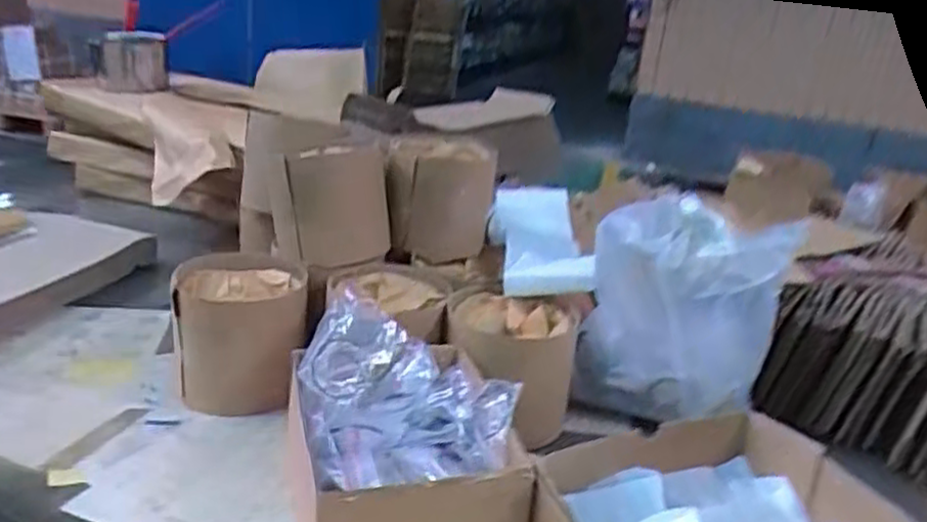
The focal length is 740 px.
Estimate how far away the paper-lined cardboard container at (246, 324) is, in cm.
72.9
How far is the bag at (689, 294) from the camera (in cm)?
69.5
